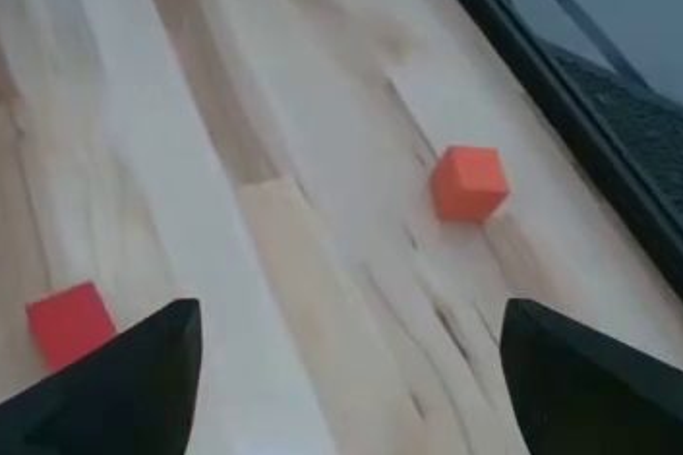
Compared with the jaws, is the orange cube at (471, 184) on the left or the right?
My answer: right.
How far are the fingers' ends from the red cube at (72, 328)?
I'd put it at 190 millimetres.
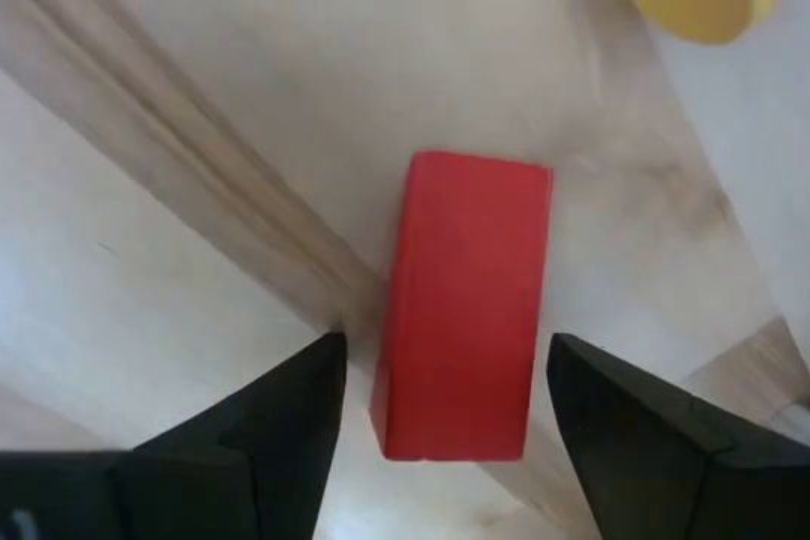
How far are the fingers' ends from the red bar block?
I'd put it at 19 millimetres.
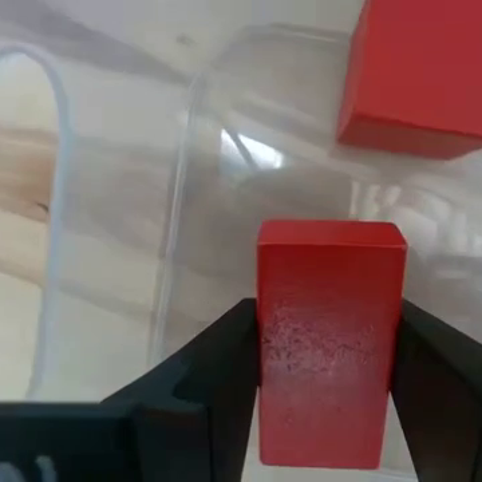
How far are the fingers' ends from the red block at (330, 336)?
I'd put it at 16 millimetres.
